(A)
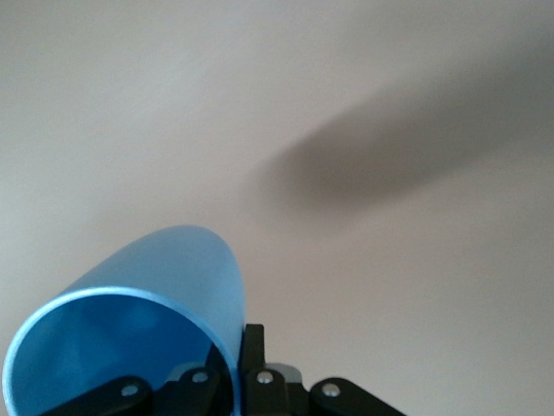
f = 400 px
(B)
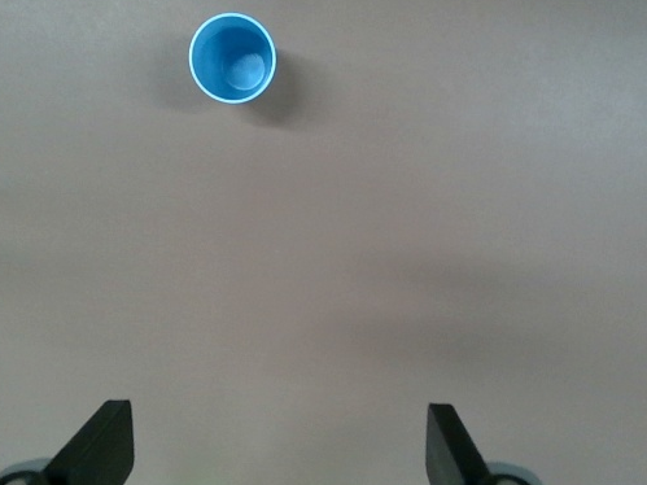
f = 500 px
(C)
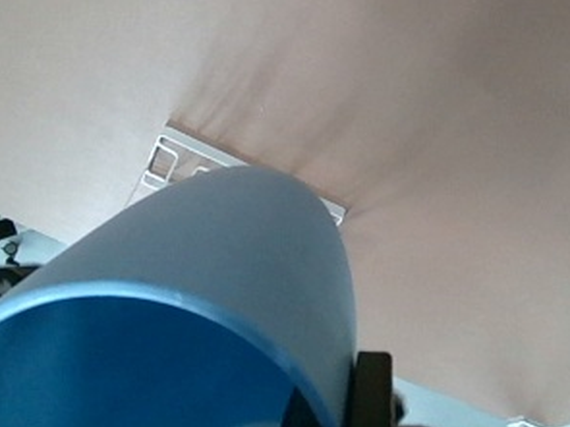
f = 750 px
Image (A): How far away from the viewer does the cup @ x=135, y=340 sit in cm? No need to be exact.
The cup @ x=135, y=340 sits about 18 cm away.
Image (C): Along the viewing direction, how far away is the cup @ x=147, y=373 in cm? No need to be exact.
Approximately 20 cm.
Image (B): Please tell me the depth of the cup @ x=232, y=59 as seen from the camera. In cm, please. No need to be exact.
55 cm, roughly.
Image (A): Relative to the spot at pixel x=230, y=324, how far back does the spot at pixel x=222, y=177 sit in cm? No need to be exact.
20 cm more distance.
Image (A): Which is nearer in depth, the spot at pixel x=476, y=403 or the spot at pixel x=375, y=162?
It's the spot at pixel x=375, y=162.
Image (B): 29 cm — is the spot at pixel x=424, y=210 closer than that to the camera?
No.
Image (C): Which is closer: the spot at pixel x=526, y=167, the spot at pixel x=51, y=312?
The spot at pixel x=51, y=312 is the nearer one.
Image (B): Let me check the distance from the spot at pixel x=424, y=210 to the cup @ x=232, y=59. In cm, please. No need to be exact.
It comes to 28 cm.
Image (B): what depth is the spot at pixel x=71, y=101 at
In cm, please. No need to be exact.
Roughly 55 cm from the viewpoint.
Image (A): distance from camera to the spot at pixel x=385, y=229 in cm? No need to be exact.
It's 34 cm away.
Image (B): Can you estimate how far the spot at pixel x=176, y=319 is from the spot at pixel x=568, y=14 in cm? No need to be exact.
approx 58 cm
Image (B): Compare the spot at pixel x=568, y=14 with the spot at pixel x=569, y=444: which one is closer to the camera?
The nearer one is the spot at pixel x=568, y=14.
